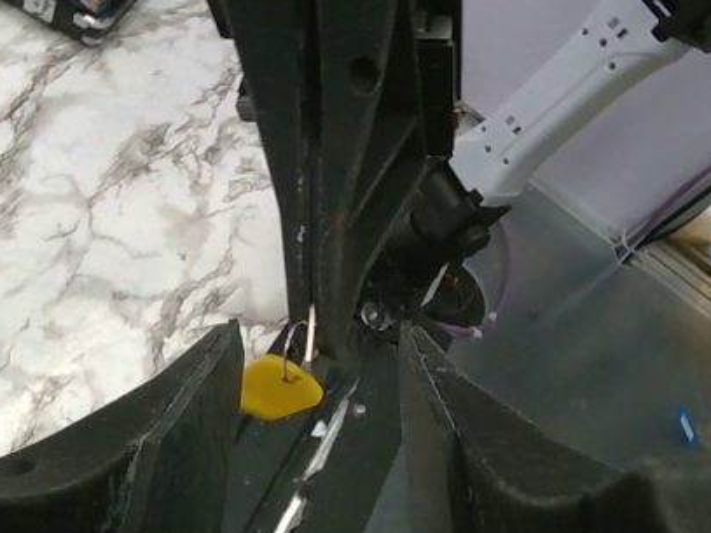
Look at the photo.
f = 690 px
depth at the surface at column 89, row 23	64.4 cm
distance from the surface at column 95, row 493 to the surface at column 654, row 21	50.5 cm
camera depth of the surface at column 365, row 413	59.7 cm
